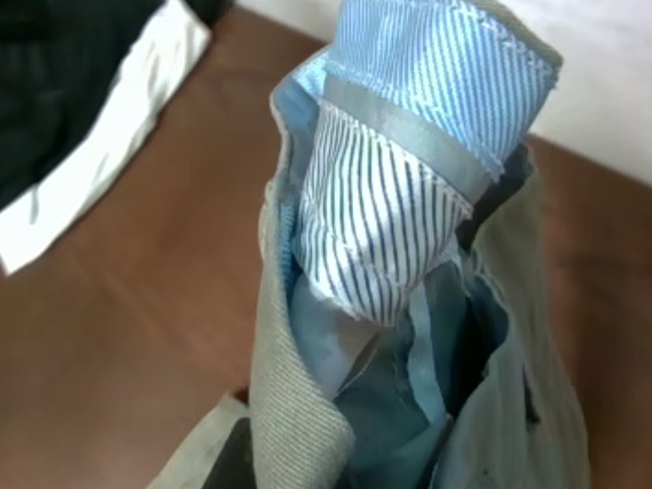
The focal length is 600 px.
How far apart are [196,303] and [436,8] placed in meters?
0.465

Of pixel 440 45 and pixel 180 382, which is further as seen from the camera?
pixel 180 382

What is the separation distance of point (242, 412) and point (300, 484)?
42.1 cm

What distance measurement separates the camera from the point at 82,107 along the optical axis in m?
0.605

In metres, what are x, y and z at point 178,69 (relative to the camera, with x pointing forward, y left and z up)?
(0.633, 0.159, 0.188)

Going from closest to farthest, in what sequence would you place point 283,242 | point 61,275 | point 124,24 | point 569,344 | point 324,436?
1. point 324,436
2. point 283,242
3. point 569,344
4. point 61,275
5. point 124,24

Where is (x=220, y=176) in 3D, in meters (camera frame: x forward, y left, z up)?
(0.581, 0.104, 0.067)

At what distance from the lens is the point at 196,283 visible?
531mm

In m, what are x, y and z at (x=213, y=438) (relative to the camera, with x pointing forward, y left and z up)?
(0.464, 0.089, -0.152)

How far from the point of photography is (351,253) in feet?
0.282

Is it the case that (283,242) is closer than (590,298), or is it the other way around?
(283,242)

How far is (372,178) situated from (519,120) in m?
0.022

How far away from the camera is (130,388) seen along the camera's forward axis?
0.491 metres

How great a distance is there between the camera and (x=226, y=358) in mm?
495

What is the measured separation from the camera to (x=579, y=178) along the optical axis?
550 millimetres

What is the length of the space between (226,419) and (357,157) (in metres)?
0.420

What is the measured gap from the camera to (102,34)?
0.641 metres

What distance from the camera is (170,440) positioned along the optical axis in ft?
1.540

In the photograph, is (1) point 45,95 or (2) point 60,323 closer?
(2) point 60,323

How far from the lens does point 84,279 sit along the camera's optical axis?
54.0cm

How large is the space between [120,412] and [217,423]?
0.084 metres

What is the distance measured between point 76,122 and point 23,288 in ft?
0.587

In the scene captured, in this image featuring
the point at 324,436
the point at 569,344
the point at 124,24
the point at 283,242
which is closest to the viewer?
the point at 324,436
